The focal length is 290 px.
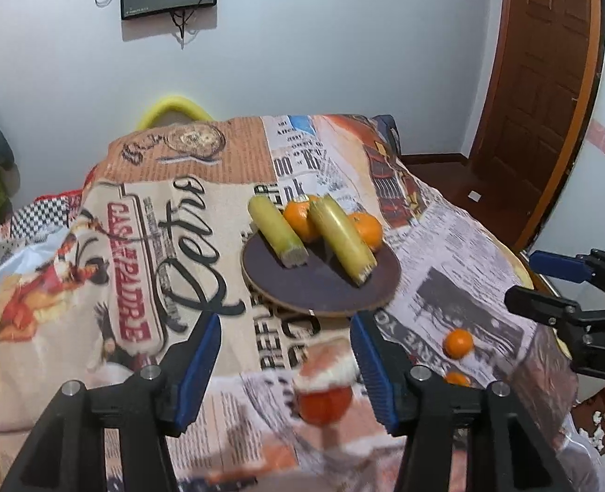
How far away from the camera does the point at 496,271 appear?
1.223 feet

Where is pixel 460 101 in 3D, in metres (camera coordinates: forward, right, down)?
(1.668, 1.168, -1.040)

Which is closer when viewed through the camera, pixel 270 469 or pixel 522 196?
pixel 270 469

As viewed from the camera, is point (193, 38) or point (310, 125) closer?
point (310, 125)

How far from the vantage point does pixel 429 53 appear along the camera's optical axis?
4.378 feet

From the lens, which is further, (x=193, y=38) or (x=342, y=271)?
(x=193, y=38)

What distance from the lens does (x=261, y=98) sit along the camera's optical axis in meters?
1.232

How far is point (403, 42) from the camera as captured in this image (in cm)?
124.1

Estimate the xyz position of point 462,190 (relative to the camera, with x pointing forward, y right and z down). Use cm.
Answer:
(174.1, 111.1, -37.7)

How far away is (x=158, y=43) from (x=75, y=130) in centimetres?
54.5

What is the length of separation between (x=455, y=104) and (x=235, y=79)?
1.535 m

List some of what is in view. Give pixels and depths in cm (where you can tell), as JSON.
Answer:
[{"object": "brown door", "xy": [538, 83]}, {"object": "dark round plate", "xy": [315, 288], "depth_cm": 31.9}]

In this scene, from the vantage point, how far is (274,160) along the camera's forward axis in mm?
534

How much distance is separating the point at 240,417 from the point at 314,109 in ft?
4.740

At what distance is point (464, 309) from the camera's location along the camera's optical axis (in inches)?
12.55

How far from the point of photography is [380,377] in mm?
76

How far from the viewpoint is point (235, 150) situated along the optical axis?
53.9 centimetres

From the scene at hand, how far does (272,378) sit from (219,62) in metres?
1.266
